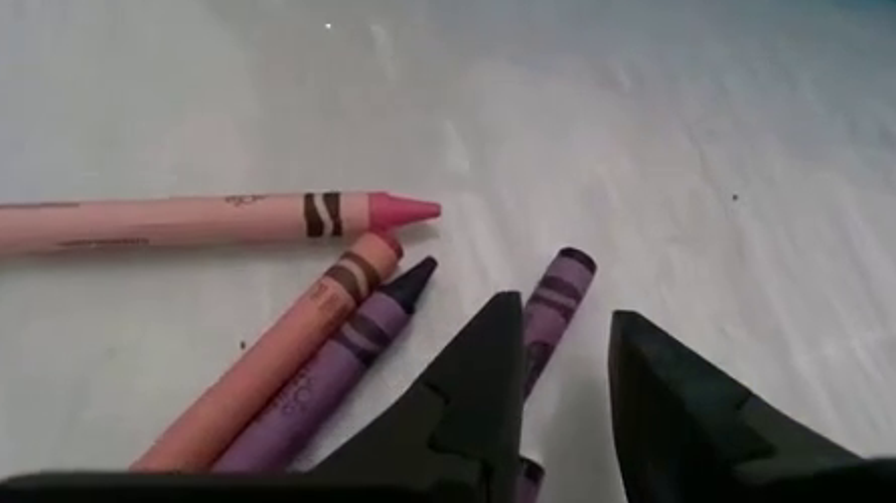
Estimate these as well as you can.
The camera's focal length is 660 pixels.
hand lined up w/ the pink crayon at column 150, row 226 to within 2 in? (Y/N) N
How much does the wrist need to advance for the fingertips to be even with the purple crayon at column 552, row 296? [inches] Around 0.3 in to go.
